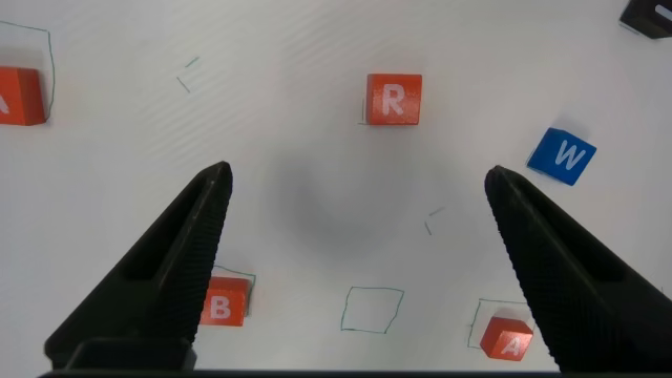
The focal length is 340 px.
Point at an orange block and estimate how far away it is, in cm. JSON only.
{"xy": [22, 108], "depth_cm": 17.7}
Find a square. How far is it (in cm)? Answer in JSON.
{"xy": [372, 302], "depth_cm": 25.8}
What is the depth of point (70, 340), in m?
0.062
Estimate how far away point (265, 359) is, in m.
0.262
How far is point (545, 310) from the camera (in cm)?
8.8
